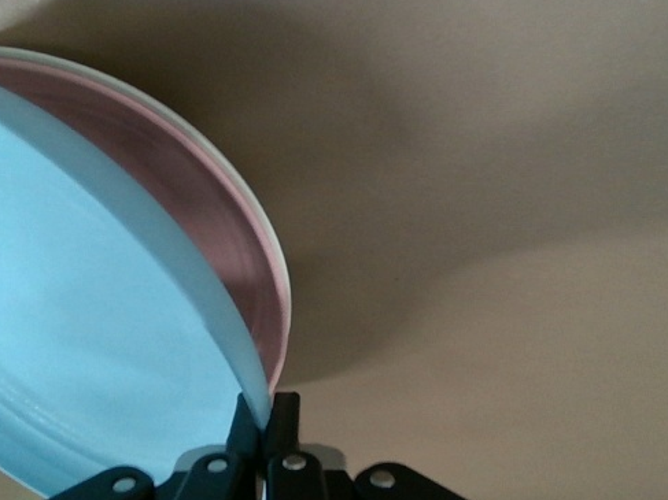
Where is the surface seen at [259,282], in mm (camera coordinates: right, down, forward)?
(-28, 12, 196)

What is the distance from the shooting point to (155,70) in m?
0.18

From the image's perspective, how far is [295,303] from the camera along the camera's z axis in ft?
0.78

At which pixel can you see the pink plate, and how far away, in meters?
(222,230), 0.188 meters

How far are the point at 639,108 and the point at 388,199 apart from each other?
9.1 centimetres

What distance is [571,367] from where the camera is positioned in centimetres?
25.0

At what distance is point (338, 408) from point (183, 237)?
0.17 meters

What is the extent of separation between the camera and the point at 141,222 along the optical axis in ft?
0.41

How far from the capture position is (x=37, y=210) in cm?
14.7

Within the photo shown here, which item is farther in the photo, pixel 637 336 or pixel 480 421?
pixel 480 421

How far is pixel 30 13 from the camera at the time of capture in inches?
6.87

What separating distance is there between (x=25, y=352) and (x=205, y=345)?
3.15 inches

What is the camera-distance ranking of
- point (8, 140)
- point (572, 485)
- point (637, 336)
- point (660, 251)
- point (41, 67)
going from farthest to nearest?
point (572, 485) > point (637, 336) > point (660, 251) > point (41, 67) > point (8, 140)

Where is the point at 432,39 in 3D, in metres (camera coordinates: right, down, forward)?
(0.033, -0.070, 0.174)

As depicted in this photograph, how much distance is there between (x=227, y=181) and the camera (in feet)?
0.56

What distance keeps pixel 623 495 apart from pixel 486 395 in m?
0.11

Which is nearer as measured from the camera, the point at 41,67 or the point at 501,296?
the point at 41,67

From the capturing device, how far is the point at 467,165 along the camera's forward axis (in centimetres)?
19.8
